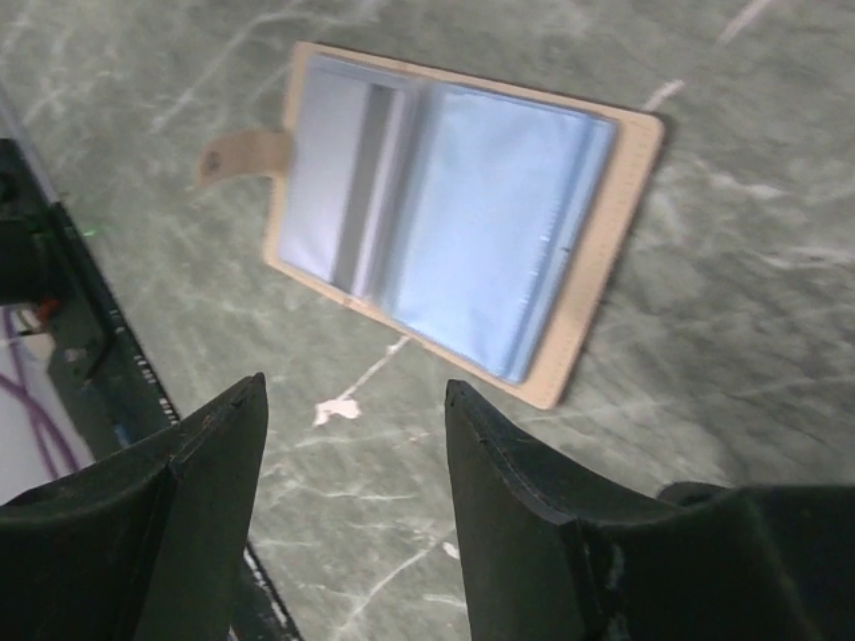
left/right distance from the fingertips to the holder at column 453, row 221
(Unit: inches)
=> Right: 1.4 inches
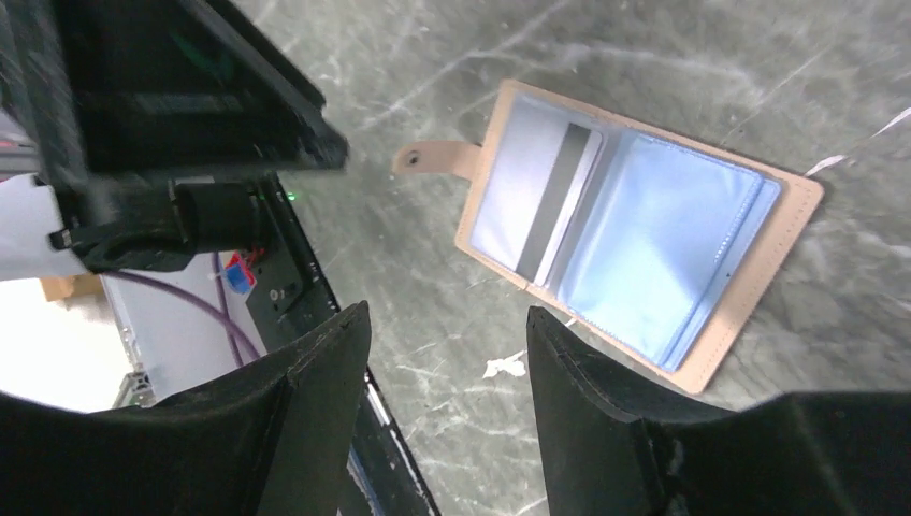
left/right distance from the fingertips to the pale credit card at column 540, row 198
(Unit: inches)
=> Right: 1.8 inches
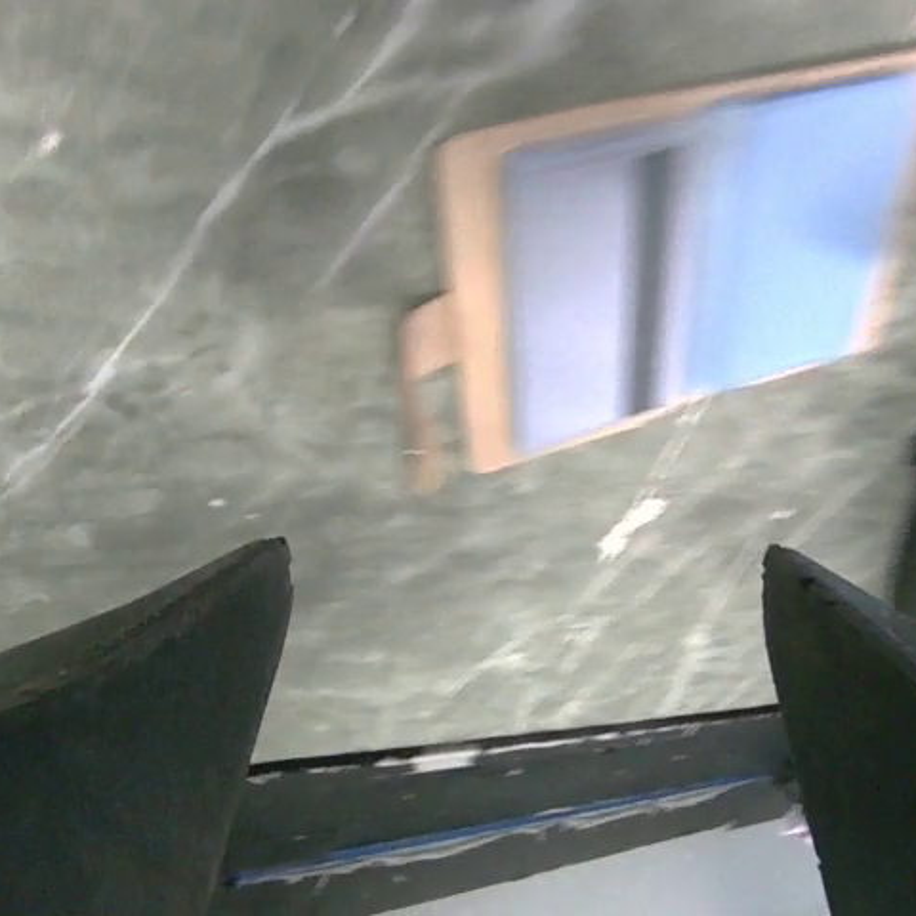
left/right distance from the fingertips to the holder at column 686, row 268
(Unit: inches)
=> Right: 1.7 inches
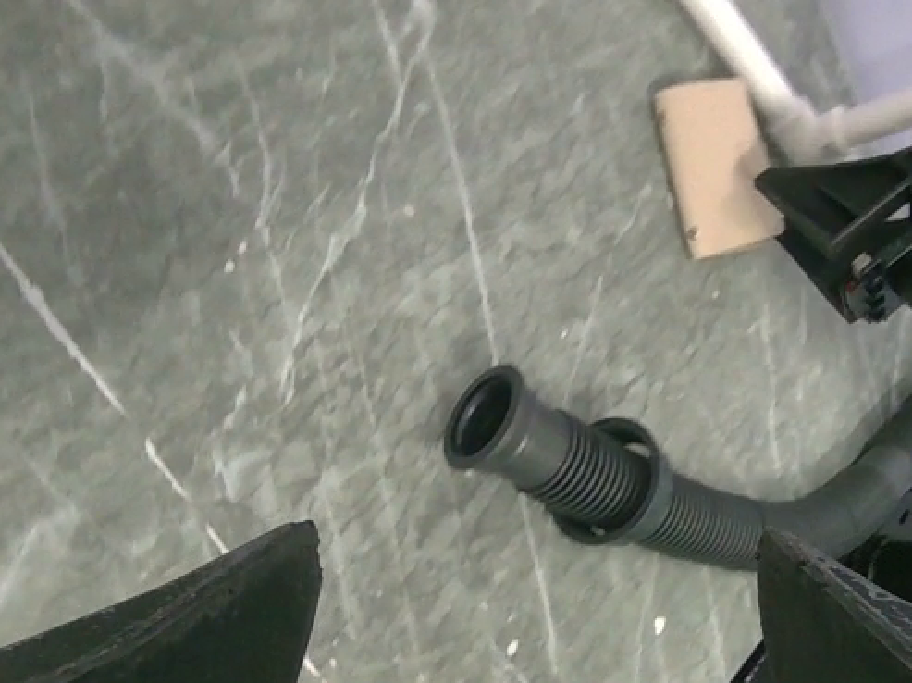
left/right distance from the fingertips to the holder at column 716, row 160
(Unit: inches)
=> Right: 3.9 inches
